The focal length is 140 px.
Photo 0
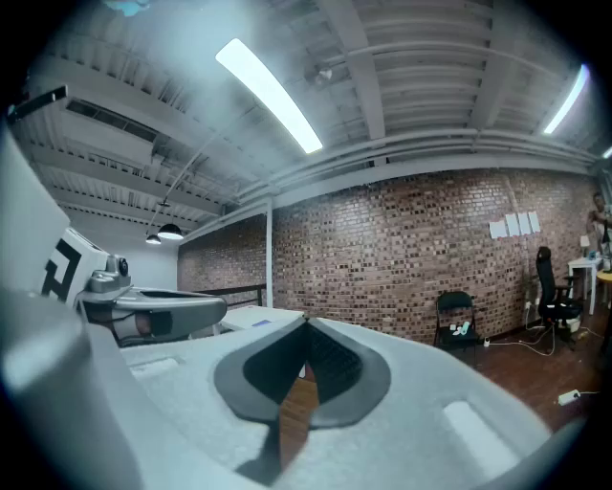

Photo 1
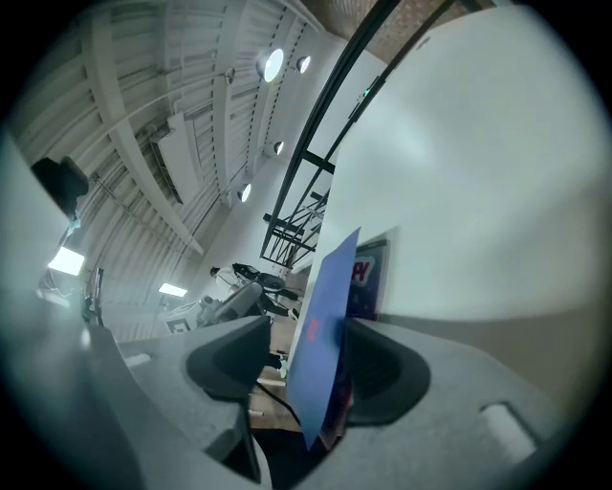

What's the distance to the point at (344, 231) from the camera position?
0.24 metres
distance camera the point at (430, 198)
0.09 metres
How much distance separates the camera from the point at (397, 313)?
0.09 metres
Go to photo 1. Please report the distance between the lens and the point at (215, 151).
2.62 metres
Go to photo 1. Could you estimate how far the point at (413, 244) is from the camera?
0.10 metres
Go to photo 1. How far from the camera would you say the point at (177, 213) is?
2.42 metres
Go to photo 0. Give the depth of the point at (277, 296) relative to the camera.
2.40 metres
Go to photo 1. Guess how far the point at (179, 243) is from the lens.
2.85 metres
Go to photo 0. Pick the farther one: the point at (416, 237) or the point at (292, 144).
the point at (292, 144)
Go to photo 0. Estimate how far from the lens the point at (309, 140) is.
1.20 metres
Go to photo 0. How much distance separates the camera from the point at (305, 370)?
1.43 metres
